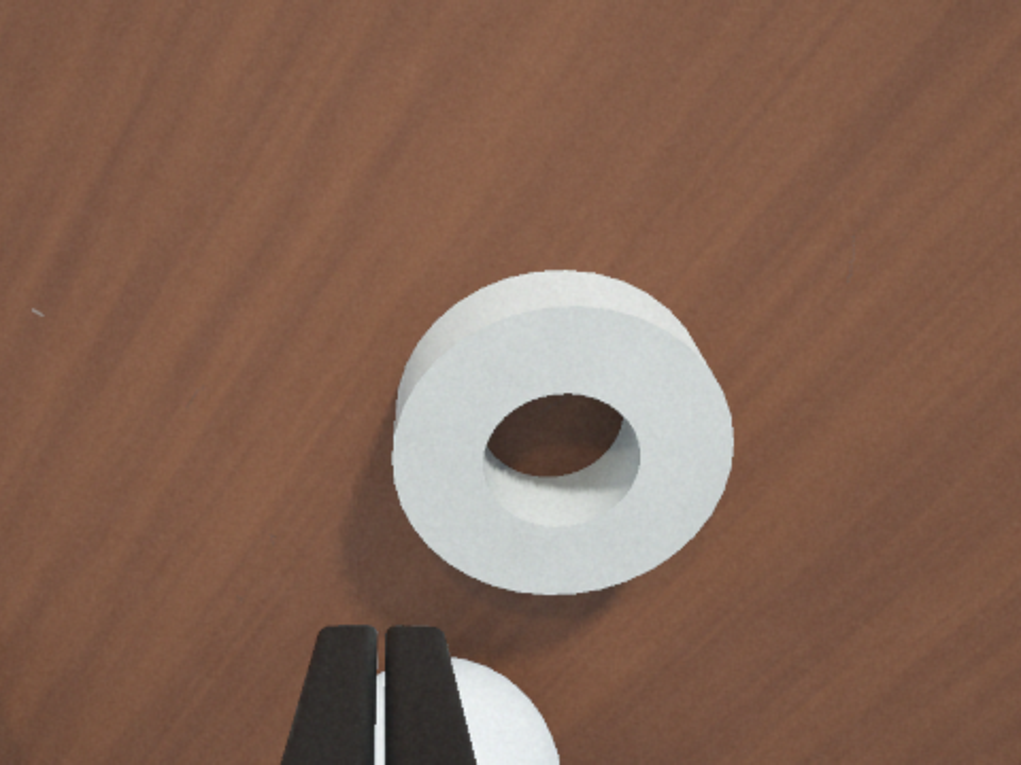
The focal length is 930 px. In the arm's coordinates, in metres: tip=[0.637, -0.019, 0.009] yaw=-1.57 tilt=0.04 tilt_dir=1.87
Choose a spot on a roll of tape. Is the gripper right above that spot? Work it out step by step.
Roll of tape: at (590, 504)
Where the gripper would land: (403, 342)
Offset right in the image ≈ 0.041 m
Offset up in the image ≈ -0.031 m
Image right, in the arm's axes = (cos(yaw), sin(yaw)) = (cos(-1.57), sin(-1.57)) = (0.001, -1.000)
Image up, in the arm's axes = (-sin(yaw), cos(yaw)) = (1.000, 0.001)
Move = offset right × image right + offset up × image up = 0.041 × (0.001, -1.000) + (-0.031) × (1.000, 0.001) = (-0.031, -0.041) m
Target = tip + move = (0.637, -0.019) + (-0.031, -0.041) = (0.606, -0.060) m
Distance to move = √((-0.031)² + (-0.041)²) = 0.051 m
Lined up (within 0.02 m)? 0.051 ≥ 0.02, so no
